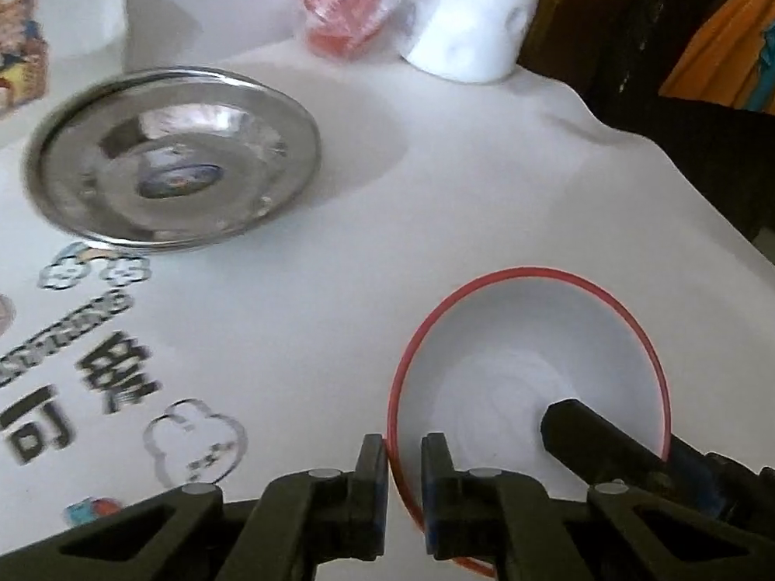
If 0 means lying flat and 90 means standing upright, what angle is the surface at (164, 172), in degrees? 2 degrees.
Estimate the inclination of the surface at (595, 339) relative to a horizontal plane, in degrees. 61 degrees.
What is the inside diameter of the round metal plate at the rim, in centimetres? 15.5 centimeters.
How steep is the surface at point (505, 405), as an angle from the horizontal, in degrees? 24 degrees.
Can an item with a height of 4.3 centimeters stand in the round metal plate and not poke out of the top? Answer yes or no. No.
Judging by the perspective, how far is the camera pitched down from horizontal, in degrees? 49 degrees.
